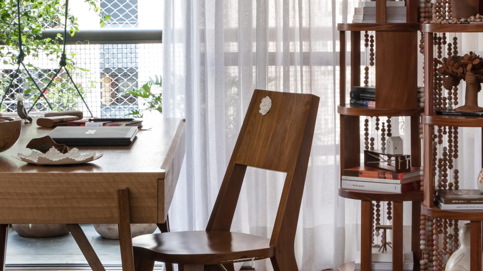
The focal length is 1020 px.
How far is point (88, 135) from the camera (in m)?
3.051
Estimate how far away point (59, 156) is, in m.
2.586
